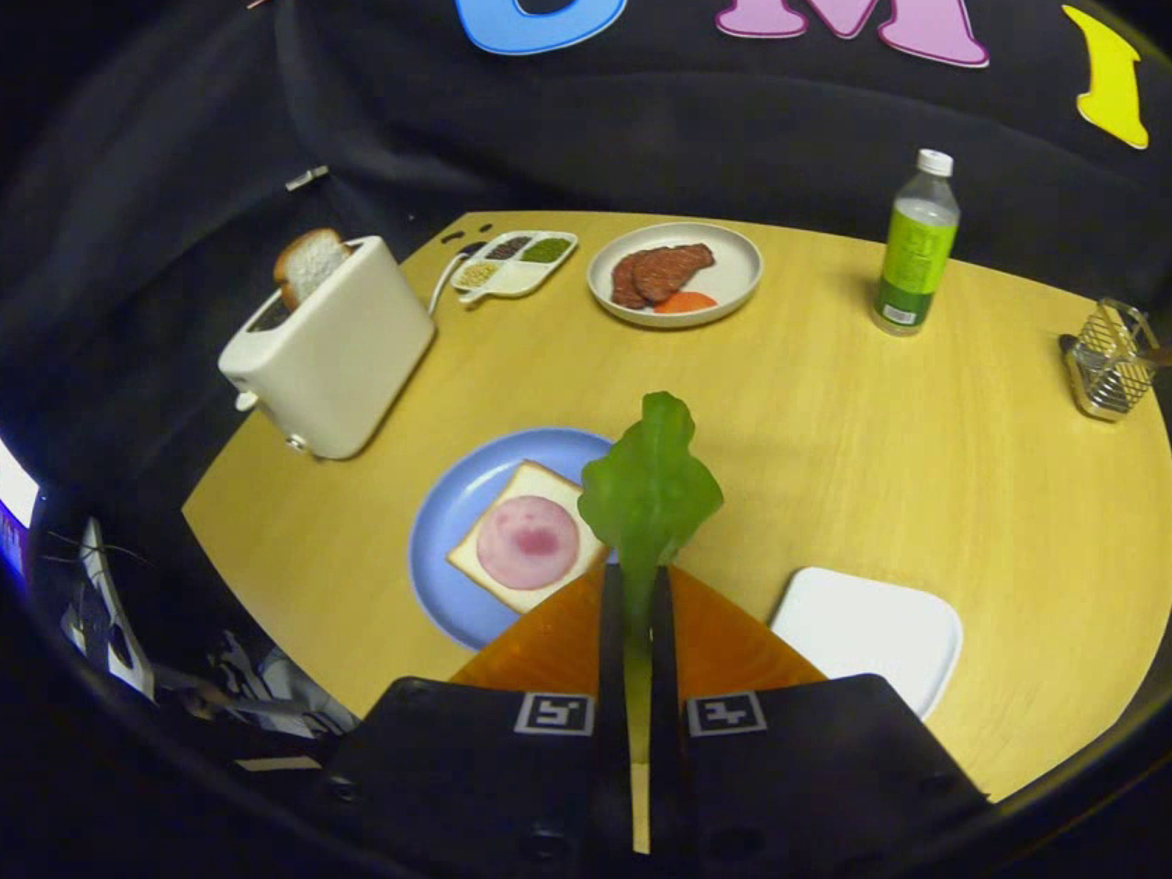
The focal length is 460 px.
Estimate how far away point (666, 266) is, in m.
0.517
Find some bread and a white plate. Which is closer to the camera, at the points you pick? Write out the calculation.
Bread: at (316, 253), depth ≈ 36.1 cm
White plate: at (727, 277), depth ≈ 52.2 cm
Compare the depths: 36.1 < 52.2
Closer to the camera: bread
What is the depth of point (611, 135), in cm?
60.6
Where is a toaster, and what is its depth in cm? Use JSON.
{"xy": [323, 358], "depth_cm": 36.3}
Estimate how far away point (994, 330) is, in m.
0.416
